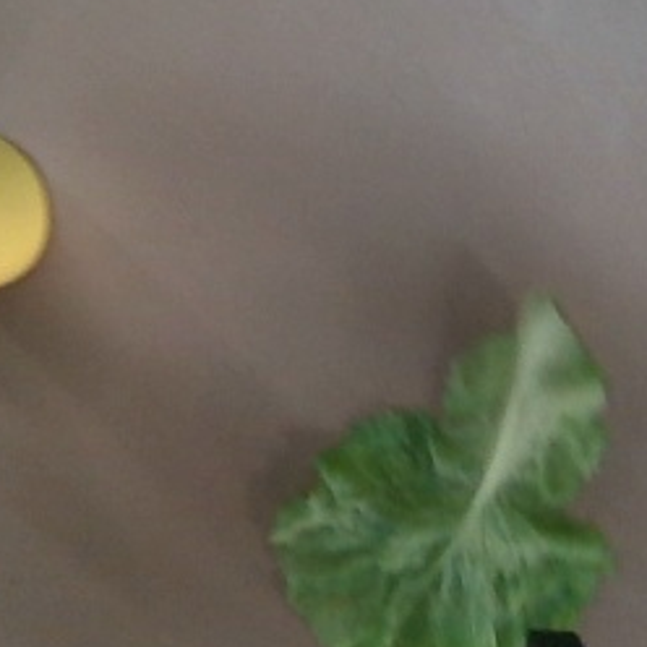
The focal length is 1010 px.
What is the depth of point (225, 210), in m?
0.388
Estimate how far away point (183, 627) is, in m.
0.423
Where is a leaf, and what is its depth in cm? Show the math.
Location: (434, 543)
Opposite edges: (325, 642), (603, 429)
Span in pixels = sqrt((603 - 325)^2 + (642 - 429)^2) = 350 px
Real span ≈ 13.9 cm
Depth = focal length * real span / span in pixels = 1010 * 13.9 / 350 = 40.1 cm
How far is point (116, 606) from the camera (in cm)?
42.9
